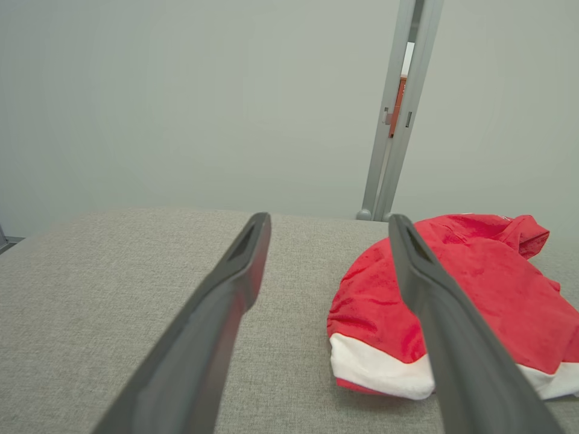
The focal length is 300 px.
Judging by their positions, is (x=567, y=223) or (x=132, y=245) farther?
(x=567, y=223)

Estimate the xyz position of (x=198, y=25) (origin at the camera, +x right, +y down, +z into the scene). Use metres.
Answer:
(-0.184, -0.388, 0.591)

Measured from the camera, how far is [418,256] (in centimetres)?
8.2

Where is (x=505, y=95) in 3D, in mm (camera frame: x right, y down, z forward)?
(486, -275, 599)

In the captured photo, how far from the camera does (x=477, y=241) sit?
0.313 meters

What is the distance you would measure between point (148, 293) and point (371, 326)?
0.678 ft

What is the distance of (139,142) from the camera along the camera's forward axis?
0.715 metres

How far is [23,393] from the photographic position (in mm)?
208

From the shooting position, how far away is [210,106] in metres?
0.667

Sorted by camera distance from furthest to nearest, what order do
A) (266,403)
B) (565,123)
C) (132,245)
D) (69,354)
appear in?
(565,123), (132,245), (69,354), (266,403)

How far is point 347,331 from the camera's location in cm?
21.6

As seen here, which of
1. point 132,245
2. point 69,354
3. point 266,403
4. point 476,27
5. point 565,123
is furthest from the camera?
point 565,123

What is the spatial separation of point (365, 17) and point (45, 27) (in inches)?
25.73

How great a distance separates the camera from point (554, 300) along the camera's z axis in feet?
0.871

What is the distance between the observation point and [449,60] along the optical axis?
1.900ft

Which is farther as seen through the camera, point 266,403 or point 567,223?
point 567,223

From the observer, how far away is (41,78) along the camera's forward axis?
0.656 metres

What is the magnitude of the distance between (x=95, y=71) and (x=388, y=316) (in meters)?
0.753

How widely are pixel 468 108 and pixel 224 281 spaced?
73.8 centimetres

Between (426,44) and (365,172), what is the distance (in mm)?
305

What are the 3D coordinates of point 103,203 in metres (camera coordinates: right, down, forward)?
(-0.478, -0.036, 0.798)

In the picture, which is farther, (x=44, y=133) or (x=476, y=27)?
(x=44, y=133)

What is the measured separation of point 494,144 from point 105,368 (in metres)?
0.811
